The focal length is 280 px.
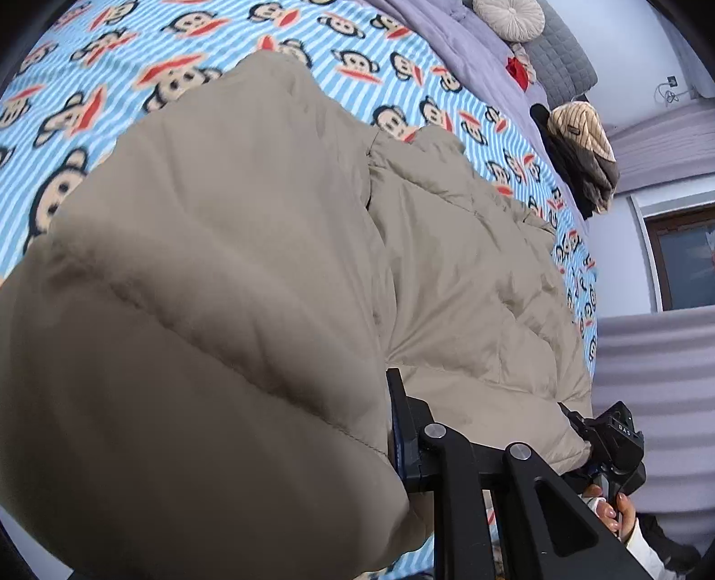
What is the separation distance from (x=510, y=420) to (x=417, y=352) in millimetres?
79

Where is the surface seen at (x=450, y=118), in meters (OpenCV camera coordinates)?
(0.147, -0.278, 0.369)

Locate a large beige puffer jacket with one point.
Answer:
[248,249]

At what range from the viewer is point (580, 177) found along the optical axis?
0.678 meters

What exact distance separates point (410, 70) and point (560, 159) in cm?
66.3

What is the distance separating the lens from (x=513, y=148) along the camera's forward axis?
1.589ft

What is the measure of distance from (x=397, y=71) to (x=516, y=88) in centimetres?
73.3

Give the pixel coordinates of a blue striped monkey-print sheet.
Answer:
[132,79]

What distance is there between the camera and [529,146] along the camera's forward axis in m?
0.508

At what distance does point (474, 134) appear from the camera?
408 mm

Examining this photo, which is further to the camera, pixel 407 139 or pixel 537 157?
pixel 537 157

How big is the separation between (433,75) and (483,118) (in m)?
0.140

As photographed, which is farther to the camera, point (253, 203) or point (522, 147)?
point (522, 147)

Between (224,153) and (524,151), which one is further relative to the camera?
(524,151)

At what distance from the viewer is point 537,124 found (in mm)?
653

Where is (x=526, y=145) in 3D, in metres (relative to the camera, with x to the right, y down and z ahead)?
(0.391, -0.344, 0.502)

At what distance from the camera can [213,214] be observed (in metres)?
0.068

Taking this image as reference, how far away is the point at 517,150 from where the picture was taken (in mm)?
491

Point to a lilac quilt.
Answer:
(452, 38)

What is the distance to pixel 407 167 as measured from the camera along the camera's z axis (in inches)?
7.86
